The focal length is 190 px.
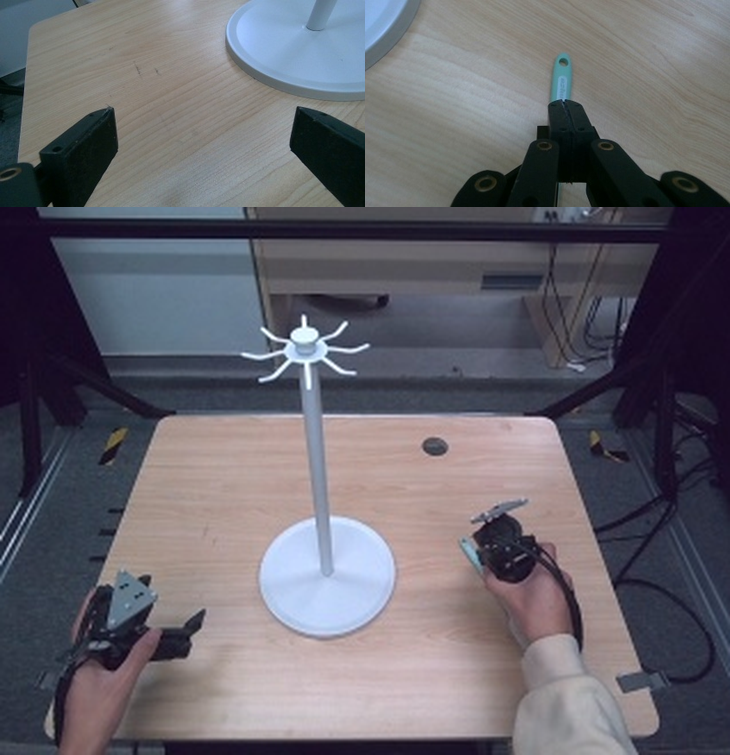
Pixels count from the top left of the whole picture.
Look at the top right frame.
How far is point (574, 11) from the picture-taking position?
16.7 cm

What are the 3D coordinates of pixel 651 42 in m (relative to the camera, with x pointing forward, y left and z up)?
(0.171, -0.096, 0.056)

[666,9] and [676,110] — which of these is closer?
[676,110]

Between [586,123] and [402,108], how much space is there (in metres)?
0.126

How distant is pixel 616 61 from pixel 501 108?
10.3 cm

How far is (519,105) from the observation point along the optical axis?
14.0cm

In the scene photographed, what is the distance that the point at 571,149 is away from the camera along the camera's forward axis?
0.259 feet

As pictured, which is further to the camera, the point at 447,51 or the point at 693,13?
the point at 693,13

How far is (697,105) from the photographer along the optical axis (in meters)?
0.161

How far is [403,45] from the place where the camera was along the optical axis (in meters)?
0.139

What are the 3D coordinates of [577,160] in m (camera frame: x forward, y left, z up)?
(0.078, -0.013, -0.024)

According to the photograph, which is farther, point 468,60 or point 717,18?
point 717,18

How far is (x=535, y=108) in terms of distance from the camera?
0.463ft

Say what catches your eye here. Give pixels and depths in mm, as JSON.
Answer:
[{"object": "green handle", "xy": [562, 82], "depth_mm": 143}]

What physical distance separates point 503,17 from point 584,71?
0.264ft

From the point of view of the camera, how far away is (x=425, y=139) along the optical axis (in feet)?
0.412

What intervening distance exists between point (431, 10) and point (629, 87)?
0.174 m

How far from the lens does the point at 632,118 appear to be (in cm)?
15.0
